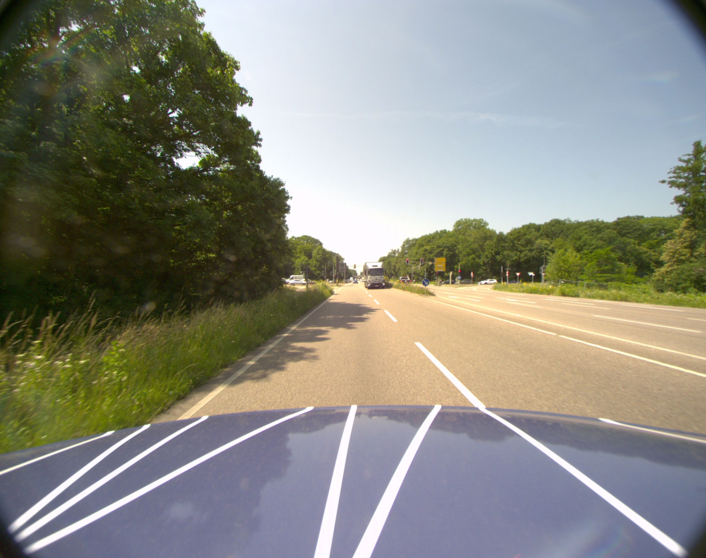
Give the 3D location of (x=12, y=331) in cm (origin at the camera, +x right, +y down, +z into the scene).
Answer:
(-974, 142, 707)

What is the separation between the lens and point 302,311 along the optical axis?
11.1 metres

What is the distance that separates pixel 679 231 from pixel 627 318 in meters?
44.4

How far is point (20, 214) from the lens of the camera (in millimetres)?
7069

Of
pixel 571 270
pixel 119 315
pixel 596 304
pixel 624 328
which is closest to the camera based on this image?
pixel 624 328

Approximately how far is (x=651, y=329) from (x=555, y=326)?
10.4ft

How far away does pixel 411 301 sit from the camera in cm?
1683

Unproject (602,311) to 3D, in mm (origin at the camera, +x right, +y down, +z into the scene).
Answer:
(13176, 1552, 13146)

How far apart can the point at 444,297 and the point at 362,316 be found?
11.0 m

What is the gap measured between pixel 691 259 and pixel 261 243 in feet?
186

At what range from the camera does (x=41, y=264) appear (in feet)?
26.1

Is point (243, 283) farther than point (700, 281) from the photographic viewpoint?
No

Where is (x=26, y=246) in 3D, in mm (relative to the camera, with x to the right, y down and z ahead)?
(-10641, -1134, 8056)

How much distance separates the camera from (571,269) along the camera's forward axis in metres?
43.9

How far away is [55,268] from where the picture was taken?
34.4 feet

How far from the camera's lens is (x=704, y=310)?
14724 millimetres

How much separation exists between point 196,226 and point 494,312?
12.6 meters

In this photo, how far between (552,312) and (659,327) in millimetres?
3480

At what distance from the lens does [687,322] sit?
32.0ft

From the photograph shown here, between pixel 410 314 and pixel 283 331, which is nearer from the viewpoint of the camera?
pixel 283 331

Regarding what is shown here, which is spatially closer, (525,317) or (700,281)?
(525,317)

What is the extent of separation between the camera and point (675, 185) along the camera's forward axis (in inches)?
1489

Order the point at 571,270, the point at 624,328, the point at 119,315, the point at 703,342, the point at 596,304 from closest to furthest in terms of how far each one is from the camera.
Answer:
1. the point at 703,342
2. the point at 624,328
3. the point at 119,315
4. the point at 596,304
5. the point at 571,270
